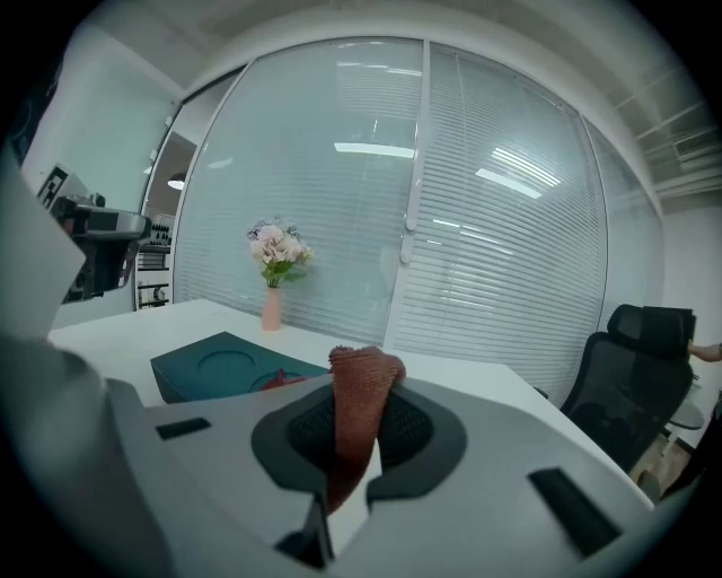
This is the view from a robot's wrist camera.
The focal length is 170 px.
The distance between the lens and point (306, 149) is 50.3 cm.
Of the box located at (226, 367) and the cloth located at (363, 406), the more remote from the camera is the box.
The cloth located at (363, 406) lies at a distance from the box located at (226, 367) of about 22.9 cm.
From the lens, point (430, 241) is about 48.5 cm away.
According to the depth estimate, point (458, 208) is 46.6 cm from the camera.
